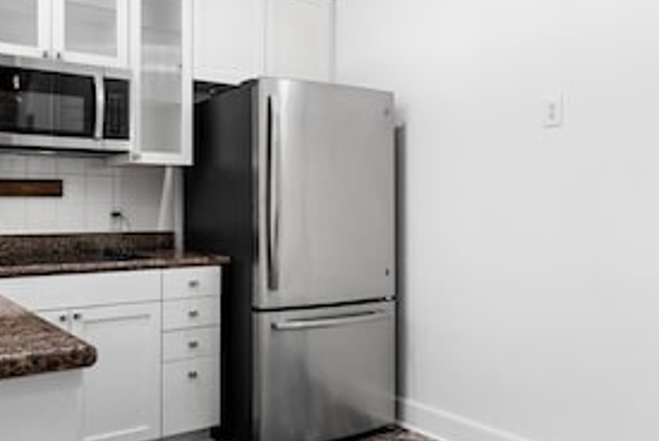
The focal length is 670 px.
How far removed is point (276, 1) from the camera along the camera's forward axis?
11.5ft

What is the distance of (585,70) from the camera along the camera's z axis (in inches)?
104

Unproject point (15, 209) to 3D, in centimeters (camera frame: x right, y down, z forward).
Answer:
(-151, -5, 303)

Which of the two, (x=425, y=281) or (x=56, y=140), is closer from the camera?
(x=56, y=140)

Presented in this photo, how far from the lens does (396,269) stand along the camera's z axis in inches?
134

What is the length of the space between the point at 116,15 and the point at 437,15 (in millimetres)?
1505

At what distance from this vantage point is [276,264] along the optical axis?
2.89 metres

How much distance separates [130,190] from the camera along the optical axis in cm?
338

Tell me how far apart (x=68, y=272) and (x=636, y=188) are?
2.15 metres

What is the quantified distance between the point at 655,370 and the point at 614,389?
175 millimetres

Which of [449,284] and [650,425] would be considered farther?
[449,284]

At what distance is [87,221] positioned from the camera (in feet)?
10.7

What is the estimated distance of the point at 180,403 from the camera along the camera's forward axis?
9.46ft

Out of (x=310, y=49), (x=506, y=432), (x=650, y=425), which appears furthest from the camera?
(x=310, y=49)

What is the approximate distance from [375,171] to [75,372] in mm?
2288

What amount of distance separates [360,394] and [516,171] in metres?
1.22

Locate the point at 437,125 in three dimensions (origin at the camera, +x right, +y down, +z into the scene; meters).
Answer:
(0.49, -0.45, 3.22)

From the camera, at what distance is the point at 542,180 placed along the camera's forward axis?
2790 millimetres

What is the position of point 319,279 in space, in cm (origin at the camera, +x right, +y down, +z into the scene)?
(-6, 26, 301)

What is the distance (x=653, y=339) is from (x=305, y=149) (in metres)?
1.50

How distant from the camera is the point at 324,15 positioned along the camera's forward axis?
12.3 feet

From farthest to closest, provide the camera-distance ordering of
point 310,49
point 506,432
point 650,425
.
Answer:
point 310,49 → point 506,432 → point 650,425
